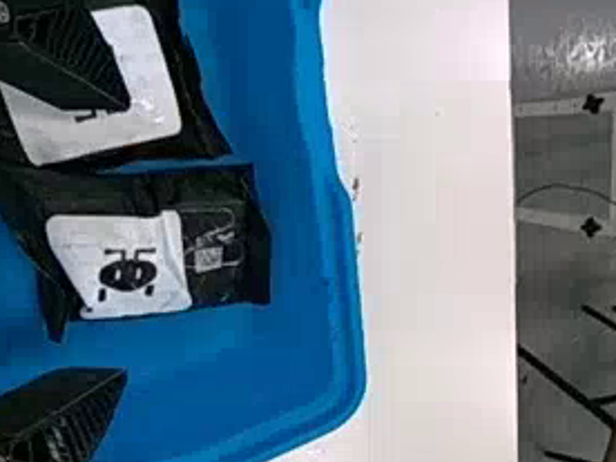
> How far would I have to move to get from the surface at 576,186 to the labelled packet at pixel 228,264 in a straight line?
164.3 cm
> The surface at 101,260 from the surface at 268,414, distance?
11.0 cm
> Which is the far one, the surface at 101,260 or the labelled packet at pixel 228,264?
The labelled packet at pixel 228,264
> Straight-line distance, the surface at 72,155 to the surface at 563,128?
162.7 cm
